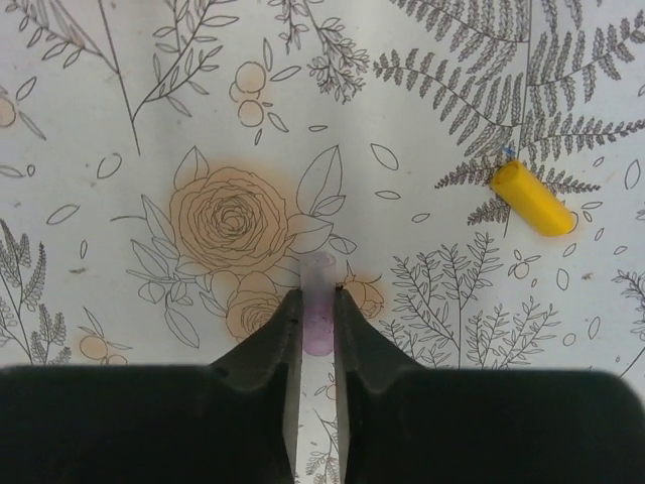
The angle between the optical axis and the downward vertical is 23 deg.
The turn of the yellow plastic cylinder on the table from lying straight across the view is 40 deg.
